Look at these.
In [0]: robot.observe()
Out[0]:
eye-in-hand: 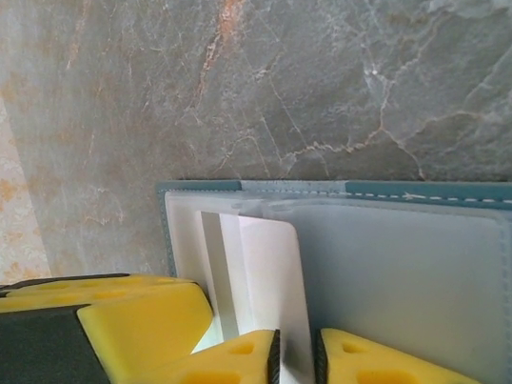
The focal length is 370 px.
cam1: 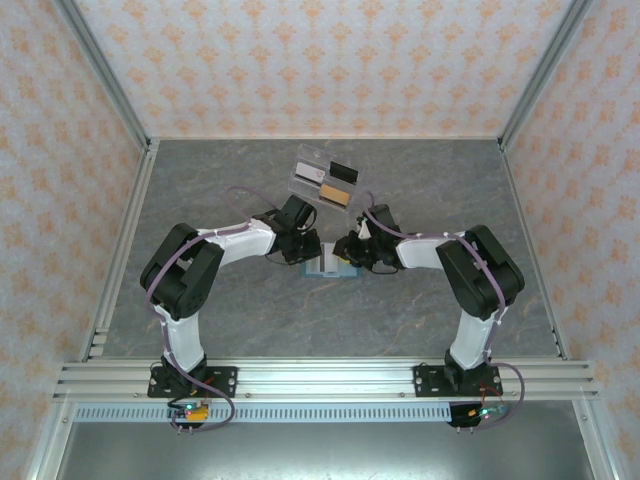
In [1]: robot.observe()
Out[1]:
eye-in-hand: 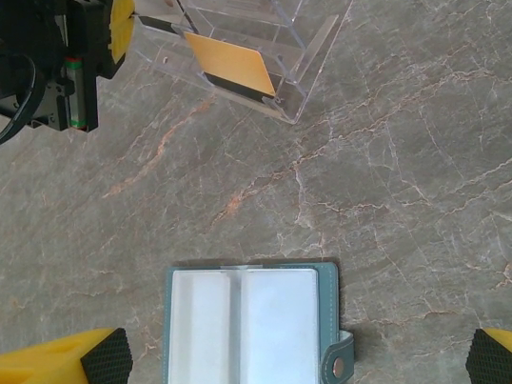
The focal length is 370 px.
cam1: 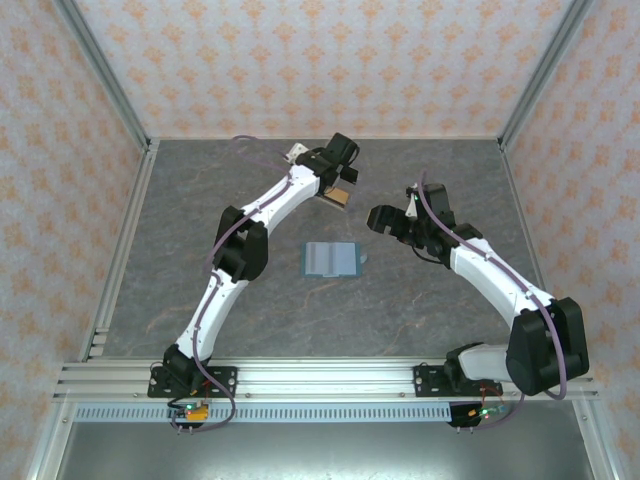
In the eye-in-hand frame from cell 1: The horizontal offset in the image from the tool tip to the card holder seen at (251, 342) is 3.2 cm to the left.
